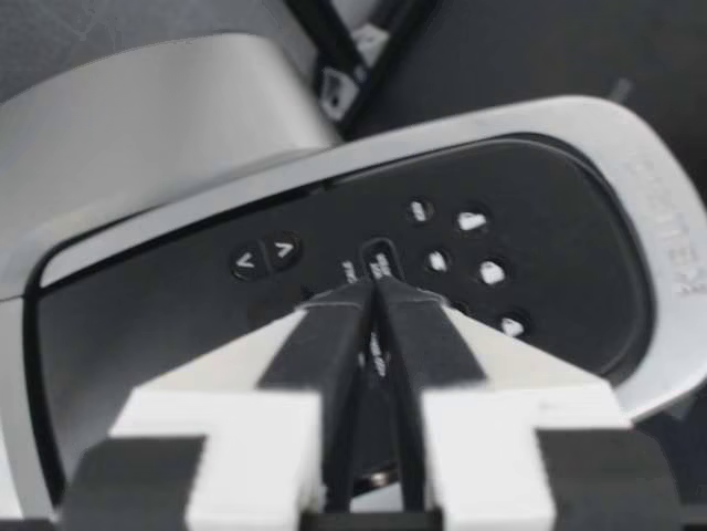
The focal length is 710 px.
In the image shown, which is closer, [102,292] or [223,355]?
[223,355]

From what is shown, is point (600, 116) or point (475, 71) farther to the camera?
point (475, 71)

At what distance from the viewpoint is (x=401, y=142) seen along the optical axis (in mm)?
206

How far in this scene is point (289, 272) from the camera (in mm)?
198

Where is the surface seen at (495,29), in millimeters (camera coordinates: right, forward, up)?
(85, 501, 165)

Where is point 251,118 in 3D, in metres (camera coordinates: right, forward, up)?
(-0.041, 0.234, 0.047)

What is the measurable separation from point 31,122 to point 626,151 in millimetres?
193

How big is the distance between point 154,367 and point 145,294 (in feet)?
0.07

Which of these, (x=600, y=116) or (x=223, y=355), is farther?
(x=600, y=116)

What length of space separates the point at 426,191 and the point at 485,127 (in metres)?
0.03

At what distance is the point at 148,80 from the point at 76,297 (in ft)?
0.26

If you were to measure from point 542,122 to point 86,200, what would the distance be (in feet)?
0.47

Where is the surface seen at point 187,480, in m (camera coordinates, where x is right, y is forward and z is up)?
(-0.015, 0.056, -0.017)

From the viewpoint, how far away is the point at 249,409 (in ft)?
0.21

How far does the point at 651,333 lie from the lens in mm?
191

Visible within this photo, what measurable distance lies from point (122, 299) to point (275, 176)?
0.06 meters

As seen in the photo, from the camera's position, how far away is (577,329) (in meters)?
0.19

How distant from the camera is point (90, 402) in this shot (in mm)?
202

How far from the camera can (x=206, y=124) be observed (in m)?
0.23

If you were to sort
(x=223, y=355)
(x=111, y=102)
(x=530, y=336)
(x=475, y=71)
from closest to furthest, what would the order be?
(x=223, y=355)
(x=530, y=336)
(x=111, y=102)
(x=475, y=71)

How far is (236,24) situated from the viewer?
378mm

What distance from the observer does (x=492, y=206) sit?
0.644 feet

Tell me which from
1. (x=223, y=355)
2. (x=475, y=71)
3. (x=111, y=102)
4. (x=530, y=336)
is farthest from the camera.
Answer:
(x=475, y=71)
